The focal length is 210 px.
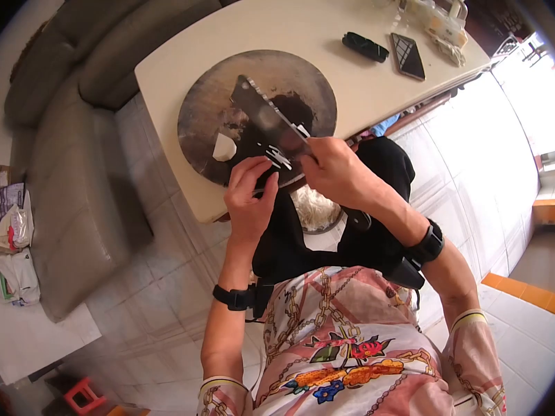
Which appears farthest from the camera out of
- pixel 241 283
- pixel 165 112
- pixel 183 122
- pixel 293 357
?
pixel 165 112

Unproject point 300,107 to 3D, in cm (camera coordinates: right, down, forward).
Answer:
(4.2, -18.2, 35.4)

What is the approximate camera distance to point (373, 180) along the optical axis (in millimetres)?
219

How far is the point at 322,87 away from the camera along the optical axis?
0.349m

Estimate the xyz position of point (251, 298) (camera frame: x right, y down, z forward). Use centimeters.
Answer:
(-4.3, 15.3, 33.6)

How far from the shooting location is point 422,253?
219 millimetres

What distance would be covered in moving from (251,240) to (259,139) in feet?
0.574

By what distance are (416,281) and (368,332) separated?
96 mm

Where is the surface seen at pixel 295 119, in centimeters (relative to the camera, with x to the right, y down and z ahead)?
(3.2, -15.6, 35.4)

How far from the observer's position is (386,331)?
0.222 metres

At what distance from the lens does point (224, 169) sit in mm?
363

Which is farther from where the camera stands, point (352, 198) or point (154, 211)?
point (154, 211)

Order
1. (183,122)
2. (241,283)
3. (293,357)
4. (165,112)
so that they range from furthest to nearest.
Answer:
(165,112) > (183,122) > (241,283) > (293,357)

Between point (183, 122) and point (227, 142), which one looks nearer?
point (227, 142)

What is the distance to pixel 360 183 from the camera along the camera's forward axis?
21.6 centimetres

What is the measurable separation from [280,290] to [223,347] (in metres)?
0.178

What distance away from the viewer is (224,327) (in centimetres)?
29.3

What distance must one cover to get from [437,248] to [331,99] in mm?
300

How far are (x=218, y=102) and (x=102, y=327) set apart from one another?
1.743 m

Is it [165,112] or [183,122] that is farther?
[165,112]

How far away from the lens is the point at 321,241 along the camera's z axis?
0.822m

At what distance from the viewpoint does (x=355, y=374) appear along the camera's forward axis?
0.171 metres

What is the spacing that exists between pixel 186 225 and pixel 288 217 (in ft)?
1.839
